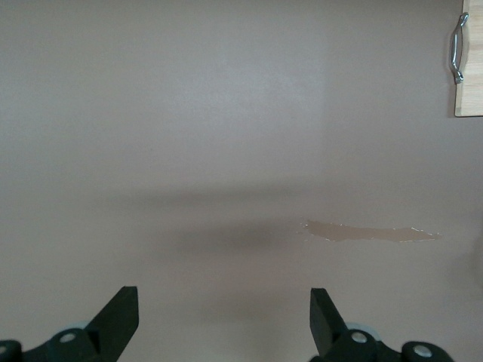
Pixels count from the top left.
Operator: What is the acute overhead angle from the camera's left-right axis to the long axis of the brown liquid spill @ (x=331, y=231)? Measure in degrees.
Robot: 5°.
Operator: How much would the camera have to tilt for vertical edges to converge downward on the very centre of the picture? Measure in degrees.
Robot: 10°.
